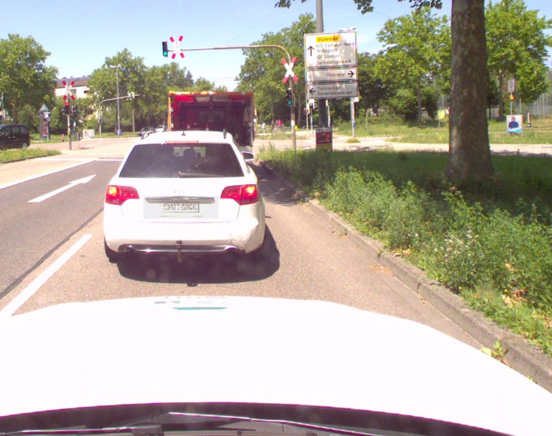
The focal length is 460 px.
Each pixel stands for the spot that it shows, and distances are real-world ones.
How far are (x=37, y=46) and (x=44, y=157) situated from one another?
55.2m

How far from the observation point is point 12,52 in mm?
57731

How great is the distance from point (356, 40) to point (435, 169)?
1072cm

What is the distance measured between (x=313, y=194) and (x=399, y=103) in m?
57.5

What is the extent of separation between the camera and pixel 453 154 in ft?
28.5

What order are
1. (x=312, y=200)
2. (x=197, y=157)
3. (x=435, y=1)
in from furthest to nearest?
1. (x=435, y=1)
2. (x=312, y=200)
3. (x=197, y=157)

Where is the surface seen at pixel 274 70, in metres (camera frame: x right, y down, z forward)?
(-0.36, -20.19, 63.19)

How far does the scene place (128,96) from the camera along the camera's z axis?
242ft

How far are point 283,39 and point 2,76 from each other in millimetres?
42025

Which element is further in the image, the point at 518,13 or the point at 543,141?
the point at 518,13

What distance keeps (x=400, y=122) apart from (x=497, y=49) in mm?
14096

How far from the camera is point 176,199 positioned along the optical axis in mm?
4385

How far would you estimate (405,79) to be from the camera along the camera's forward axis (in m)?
62.8

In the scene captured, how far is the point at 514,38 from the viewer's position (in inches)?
1971

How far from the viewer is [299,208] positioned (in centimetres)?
841

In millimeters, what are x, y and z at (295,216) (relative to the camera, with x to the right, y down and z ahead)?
(254, -52, 7749)

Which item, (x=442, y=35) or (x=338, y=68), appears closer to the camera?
(x=338, y=68)

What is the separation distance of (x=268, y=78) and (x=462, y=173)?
55.0 metres

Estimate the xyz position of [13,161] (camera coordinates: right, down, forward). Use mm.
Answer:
(-11349, -2233, 18277)

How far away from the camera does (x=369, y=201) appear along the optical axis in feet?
20.6

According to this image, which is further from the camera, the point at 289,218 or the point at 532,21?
the point at 532,21

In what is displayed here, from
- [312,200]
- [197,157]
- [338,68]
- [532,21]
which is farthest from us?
[532,21]

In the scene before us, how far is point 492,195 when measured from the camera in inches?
312
